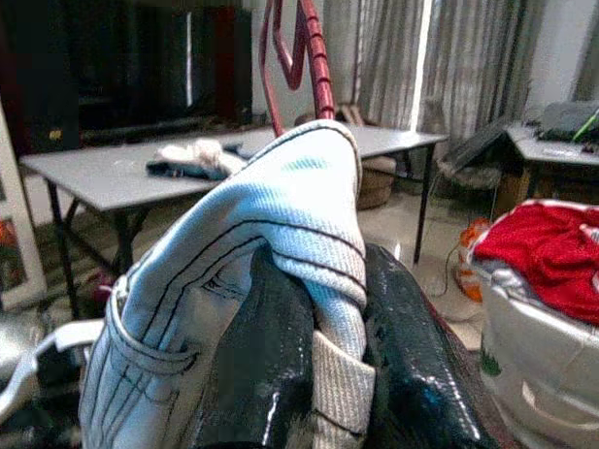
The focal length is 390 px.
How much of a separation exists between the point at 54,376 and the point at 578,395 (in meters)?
0.62

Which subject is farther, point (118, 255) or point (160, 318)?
point (118, 255)

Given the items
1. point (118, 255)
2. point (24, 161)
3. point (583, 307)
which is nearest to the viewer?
point (583, 307)

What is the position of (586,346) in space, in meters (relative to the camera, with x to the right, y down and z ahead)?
(0.366, 0.156, 0.499)

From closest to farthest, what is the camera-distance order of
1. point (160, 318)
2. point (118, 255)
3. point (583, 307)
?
point (160, 318)
point (583, 307)
point (118, 255)

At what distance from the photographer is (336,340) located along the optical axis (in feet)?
0.21

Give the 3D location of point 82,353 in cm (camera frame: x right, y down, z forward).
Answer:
(-12.3, 7.3, 22.1)

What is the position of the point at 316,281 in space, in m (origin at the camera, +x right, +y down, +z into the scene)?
(0.003, 0.010, 0.067)

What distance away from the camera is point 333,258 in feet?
0.22

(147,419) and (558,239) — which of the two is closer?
(147,419)

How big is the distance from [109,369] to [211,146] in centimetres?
101.0

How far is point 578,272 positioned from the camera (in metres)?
0.57

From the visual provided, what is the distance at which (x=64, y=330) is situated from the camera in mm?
227

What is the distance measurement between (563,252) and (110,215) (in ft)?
2.81

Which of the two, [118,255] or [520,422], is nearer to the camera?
[520,422]

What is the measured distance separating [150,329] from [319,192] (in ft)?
0.23

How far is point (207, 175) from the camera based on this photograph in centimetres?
102.2

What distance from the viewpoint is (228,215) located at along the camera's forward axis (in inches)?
3.50

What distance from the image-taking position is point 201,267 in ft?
0.33

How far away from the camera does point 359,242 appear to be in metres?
0.07

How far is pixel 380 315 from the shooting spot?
6.7 cm

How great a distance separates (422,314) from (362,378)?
0.01 meters

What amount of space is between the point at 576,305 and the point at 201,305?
1.929 ft
